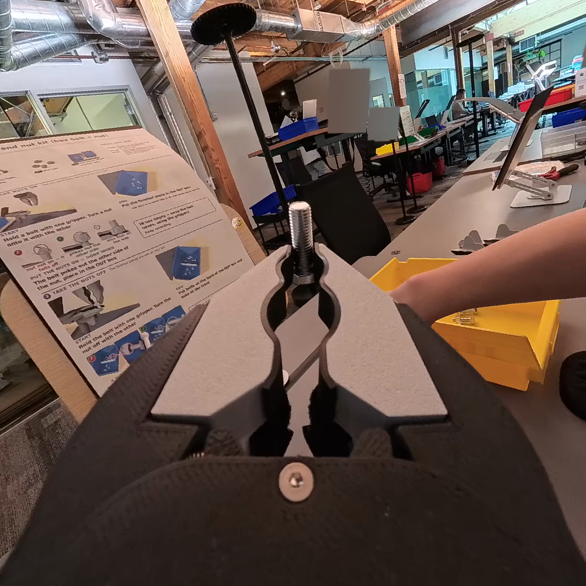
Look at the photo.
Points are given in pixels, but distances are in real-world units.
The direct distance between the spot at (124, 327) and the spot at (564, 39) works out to 7.42 meters.
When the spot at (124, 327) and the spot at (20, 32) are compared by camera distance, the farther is the spot at (20, 32).
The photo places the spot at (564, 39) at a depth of 4.39 meters.
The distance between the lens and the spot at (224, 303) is 0.10 meters.
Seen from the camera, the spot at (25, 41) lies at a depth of 2.49 meters.
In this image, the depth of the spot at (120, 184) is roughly 0.45 meters.
